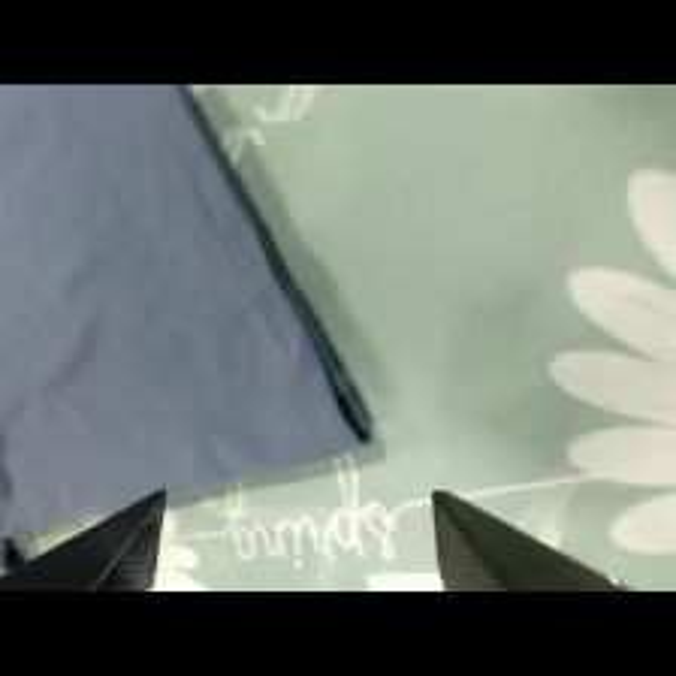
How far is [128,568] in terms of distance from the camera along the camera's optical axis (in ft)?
0.534

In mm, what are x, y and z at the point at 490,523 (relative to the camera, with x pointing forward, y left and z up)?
(168, -48, -36)

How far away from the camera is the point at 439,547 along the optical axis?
0.191 meters

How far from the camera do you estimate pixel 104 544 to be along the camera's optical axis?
15.3 cm

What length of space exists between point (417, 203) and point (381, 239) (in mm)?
16

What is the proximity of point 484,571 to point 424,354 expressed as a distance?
0.063m

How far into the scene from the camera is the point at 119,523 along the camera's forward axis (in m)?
0.167

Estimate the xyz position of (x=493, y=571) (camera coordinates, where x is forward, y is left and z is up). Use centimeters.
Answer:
(15.4, -4.5, -4.4)

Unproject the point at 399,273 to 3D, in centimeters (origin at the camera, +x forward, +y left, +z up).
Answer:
(19.0, -2.9, 2.8)

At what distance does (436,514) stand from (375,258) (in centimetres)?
7.4

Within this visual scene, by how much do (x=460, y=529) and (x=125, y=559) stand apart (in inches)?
3.21

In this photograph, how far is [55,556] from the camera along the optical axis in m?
0.146

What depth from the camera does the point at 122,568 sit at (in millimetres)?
158

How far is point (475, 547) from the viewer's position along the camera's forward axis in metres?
0.163

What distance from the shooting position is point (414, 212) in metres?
0.179

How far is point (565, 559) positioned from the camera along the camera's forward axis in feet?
0.481
